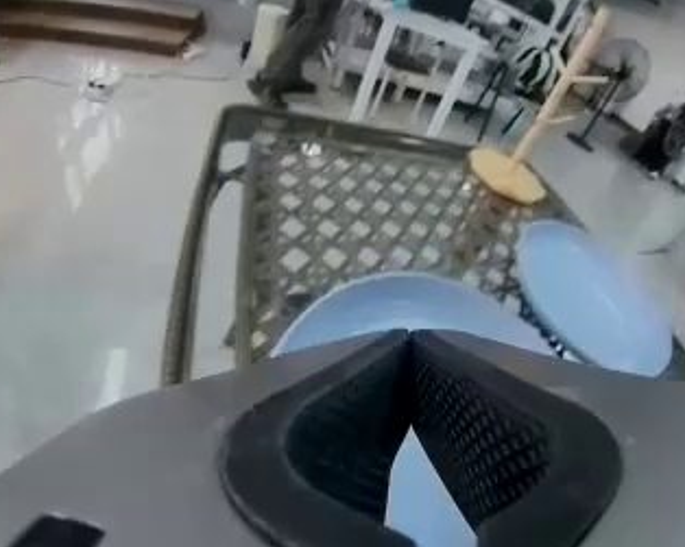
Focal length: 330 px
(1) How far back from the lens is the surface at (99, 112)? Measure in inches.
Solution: Estimated at 51.0 in.
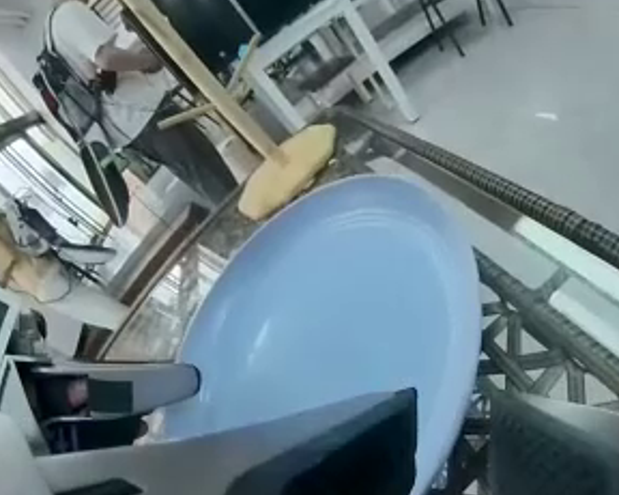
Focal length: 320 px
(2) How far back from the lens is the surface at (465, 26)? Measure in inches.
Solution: Estimated at 80.9 in.
